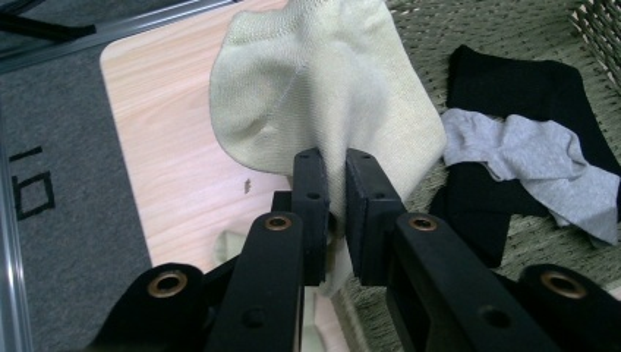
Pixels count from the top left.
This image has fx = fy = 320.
distance from camera to pixel 312,24?
[a] 3.5 centimetres [b] 10.6 centimetres [c] 6.1 centimetres
-> b
What's the camera's distance to pixel 18,121?
[a] 191.2 centimetres [b] 102.5 centimetres
-> b
If I drew a straight line from pixel 506,326 to pixel 135,175, how long would it be?
[a] 72.0 centimetres [b] 35.0 centimetres
-> b
Which has the lower depth value, pixel 506,326 or pixel 135,175?
[a] pixel 506,326 [b] pixel 135,175
-> a
Could you tell me how far apart pixel 312,24 and pixel 18,121 really are?
[a] 61.2 centimetres [b] 132.8 centimetres
-> b
